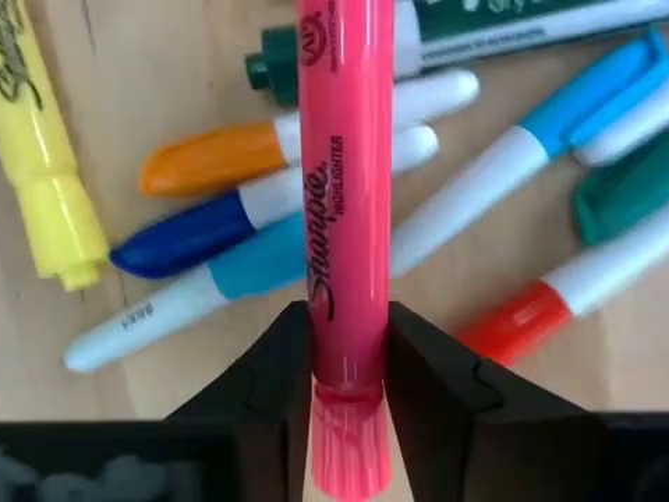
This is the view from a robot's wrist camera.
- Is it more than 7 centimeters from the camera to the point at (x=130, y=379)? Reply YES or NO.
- YES
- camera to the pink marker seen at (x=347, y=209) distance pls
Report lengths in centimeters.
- 8.6 centimeters
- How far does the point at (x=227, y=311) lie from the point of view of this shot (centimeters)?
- 12.5 centimeters
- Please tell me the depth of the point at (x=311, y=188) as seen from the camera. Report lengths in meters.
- 0.087 meters
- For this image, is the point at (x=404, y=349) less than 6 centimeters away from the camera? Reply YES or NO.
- NO
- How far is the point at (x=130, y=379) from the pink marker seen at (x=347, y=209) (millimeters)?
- 87 millimeters
